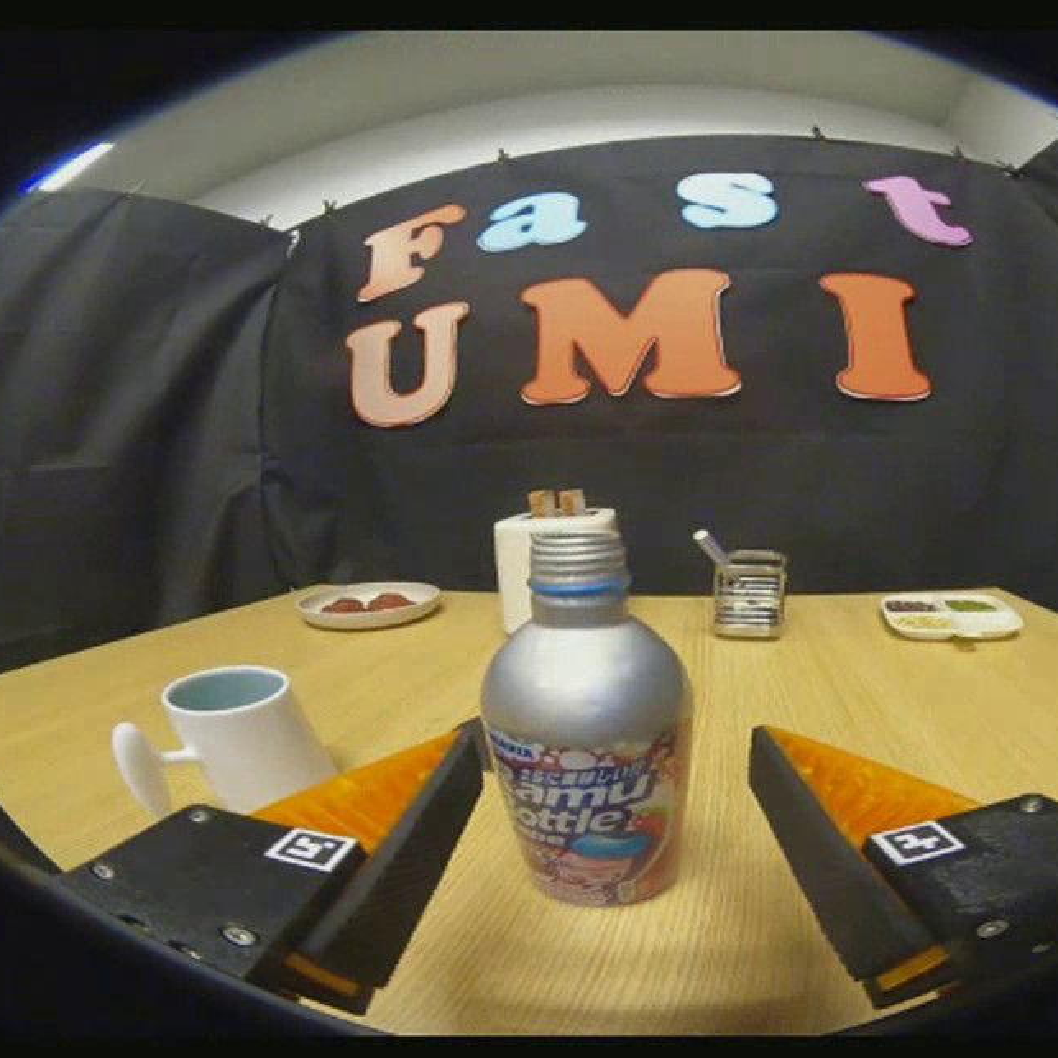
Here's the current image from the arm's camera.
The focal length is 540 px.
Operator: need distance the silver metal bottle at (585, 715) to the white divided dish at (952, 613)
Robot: Measured in 3D, the distance from the silver metal bottle at (585, 715) to the white divided dish at (952, 613) is 62.5 centimeters.
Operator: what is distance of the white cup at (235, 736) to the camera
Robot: From the look of it, the white cup at (235, 736) is 22.3 centimeters from the camera.
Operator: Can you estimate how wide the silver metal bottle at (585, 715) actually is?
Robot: Measured across, the silver metal bottle at (585, 715) comes to 7.0 centimeters.
